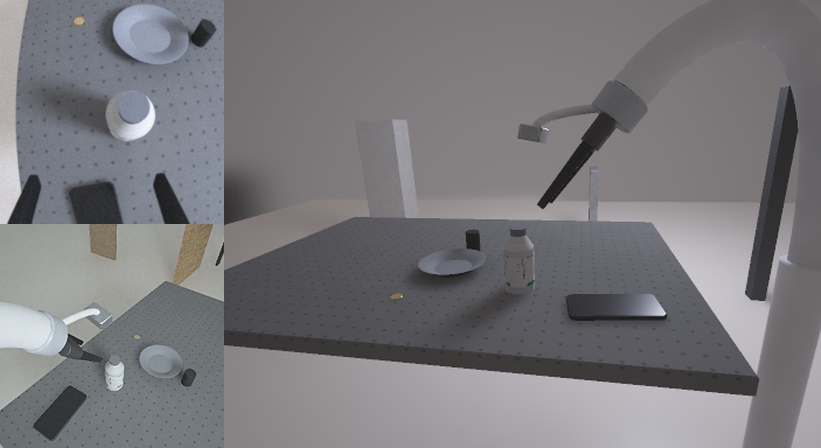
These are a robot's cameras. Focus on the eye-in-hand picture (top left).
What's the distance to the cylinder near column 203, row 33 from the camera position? 0.264 meters
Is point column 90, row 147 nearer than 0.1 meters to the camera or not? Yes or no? No
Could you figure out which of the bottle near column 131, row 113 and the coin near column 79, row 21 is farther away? The coin
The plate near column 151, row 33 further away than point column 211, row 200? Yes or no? Yes
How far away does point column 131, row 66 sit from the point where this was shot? 0.297 meters
